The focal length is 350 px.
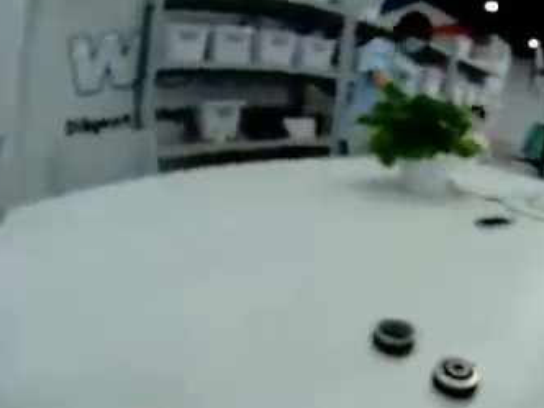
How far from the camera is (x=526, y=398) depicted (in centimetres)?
20.9

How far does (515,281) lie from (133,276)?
582 mm

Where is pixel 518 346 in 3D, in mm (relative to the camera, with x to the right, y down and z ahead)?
(258, 148, 279)

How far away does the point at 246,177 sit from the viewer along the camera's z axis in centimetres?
116.0

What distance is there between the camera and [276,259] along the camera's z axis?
1.735 feet

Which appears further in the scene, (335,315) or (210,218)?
(210,218)

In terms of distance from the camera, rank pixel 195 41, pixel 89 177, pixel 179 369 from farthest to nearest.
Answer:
pixel 195 41
pixel 89 177
pixel 179 369

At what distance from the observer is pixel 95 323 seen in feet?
1.245

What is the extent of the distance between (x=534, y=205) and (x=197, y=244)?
975 millimetres

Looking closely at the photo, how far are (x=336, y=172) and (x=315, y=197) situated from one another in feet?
1.264

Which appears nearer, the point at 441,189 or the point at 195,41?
the point at 441,189

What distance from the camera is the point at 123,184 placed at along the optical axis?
1.215 metres

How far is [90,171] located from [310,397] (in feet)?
3.990

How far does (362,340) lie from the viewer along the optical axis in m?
0.326

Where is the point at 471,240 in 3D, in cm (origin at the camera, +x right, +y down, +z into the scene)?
(37.9, 6.1, 58.9)

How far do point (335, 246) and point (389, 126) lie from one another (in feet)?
1.507

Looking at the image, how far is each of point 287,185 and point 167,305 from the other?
659 mm

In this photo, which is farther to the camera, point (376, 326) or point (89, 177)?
point (89, 177)

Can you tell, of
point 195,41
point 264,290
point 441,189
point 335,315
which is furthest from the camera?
point 195,41

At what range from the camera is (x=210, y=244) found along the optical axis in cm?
59.8

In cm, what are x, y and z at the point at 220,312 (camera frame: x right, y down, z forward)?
(-6.4, 12.2, 39.4)

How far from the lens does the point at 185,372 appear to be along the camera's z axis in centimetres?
29.5

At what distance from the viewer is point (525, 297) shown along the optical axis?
14.67 inches
